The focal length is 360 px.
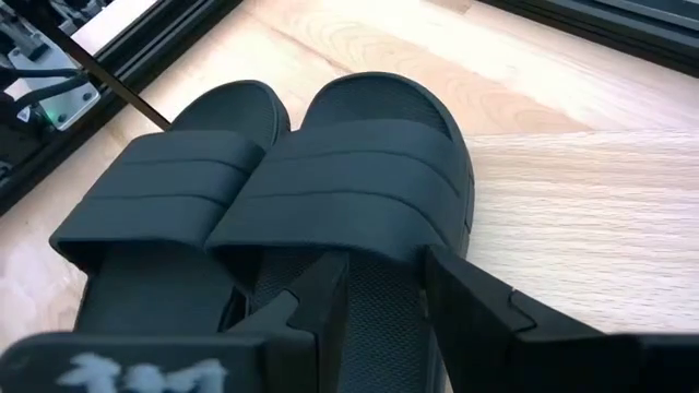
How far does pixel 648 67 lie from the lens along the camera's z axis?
9.18 inches

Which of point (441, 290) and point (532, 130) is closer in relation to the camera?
point (441, 290)

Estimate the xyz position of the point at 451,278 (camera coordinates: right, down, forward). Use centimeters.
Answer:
(2.3, 1.9, 8.2)

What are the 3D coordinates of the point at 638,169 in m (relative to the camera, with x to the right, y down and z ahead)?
(0.162, -0.016, 0.197)

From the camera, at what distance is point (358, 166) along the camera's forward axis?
0.415 ft

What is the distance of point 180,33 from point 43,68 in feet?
0.546

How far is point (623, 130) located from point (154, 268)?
28.2cm

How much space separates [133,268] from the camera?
17.6 cm

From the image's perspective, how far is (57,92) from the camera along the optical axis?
1.047 ft

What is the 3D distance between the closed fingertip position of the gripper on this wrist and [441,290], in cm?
2.5

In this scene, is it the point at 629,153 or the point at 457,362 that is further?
the point at 629,153

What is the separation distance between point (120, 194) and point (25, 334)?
0.207 meters

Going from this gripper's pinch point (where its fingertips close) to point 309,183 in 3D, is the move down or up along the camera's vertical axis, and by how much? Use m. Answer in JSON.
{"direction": "up", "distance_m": 0.024}

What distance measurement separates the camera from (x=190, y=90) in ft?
1.116

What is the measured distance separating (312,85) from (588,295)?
244 mm

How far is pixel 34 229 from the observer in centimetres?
31.5

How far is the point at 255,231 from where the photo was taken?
12.6cm

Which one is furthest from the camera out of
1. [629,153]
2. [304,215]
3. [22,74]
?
[22,74]

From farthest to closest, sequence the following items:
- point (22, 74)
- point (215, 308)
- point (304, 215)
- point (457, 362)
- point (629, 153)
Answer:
point (22, 74)
point (629, 153)
point (215, 308)
point (304, 215)
point (457, 362)

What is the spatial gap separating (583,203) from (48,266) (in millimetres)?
399

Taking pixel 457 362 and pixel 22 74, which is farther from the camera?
pixel 22 74

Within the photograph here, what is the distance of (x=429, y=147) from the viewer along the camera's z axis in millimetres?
133

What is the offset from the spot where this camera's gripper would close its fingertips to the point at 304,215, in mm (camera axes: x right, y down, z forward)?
(-27, -13, 12)

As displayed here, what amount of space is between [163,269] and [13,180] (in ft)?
0.907

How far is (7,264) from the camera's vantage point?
0.305 meters

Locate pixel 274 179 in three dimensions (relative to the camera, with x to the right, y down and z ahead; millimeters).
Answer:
(-31, -8, 142)

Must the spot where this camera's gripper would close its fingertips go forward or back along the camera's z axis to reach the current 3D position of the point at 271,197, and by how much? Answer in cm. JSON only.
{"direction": "forward", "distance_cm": 2.6}
